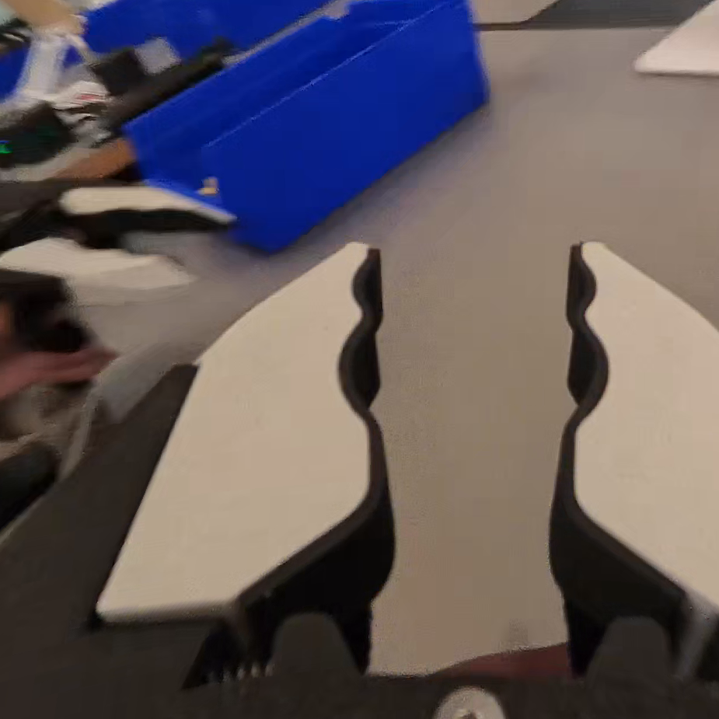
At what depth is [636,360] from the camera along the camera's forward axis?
0.287ft

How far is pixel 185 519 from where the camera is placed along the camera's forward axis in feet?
0.253

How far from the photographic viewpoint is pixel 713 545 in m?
0.064

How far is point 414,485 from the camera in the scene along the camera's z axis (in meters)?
0.287

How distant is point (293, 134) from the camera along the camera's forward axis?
48.2cm

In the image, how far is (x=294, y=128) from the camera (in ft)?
1.577

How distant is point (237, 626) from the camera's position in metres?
0.068
